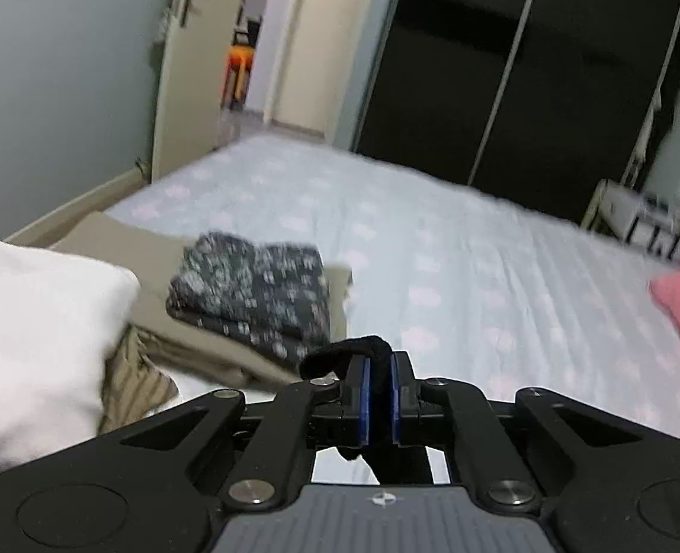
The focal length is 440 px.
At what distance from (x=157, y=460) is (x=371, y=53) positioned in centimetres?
245.0

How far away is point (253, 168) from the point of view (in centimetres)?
128.9

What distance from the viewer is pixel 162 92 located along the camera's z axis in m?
1.81

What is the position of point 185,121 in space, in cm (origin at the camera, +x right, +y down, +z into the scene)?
(-83.0, -79.9, 213.5)

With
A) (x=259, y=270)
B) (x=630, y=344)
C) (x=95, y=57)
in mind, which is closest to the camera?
(x=259, y=270)

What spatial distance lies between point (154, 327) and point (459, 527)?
1.837ft

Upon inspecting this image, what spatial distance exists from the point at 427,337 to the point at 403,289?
0.15 metres

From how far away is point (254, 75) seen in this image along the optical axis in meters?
3.40

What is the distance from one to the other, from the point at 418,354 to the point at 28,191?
1545mm

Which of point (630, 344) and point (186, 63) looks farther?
point (186, 63)

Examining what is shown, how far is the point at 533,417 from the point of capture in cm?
7.7

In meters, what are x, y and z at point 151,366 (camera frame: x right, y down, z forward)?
(-0.163, 0.078, 0.351)

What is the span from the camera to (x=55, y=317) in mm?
249

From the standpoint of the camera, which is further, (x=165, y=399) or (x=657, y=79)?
(x=657, y=79)

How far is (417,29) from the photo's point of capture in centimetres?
210.0

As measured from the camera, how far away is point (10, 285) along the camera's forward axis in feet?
0.83

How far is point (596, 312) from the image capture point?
100.1 centimetres

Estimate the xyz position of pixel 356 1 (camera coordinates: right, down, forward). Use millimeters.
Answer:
(87, -2103, 2930)

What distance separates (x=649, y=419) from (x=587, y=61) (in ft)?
6.76

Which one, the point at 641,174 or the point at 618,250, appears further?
the point at 641,174

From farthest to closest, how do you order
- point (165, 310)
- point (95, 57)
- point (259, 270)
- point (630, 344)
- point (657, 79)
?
point (657, 79) → point (95, 57) → point (630, 344) → point (259, 270) → point (165, 310)

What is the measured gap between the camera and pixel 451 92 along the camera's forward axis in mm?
2220

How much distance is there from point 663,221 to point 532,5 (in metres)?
1.32
